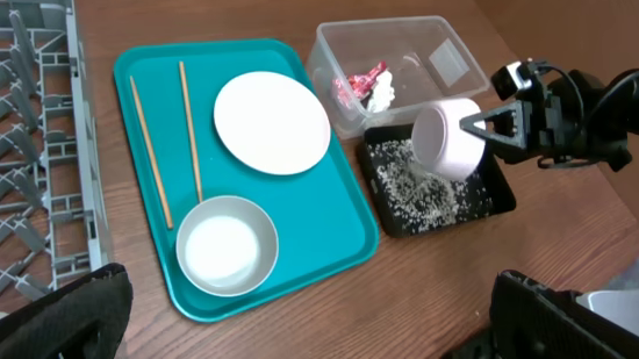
**Question:** i want the plate at (271, 121) where the small white bowl at (227, 235) is. how far left/right, up/down and forward/back in camera terms? Answer in cm. Count left and down and forward as positive. Answer in JSON.
**Answer:** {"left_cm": 4.5, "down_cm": 15.6, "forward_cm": -11.1}

**Question:** Is the plate at (271, 121) narrow enough for the jaws at an opening of 12 centimeters? Answer in JSON.
**Answer:** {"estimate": false}

**Question:** width of the small white bowl at (227, 235) less than 20 centimeters? Answer in JSON.
**Answer:** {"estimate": true}

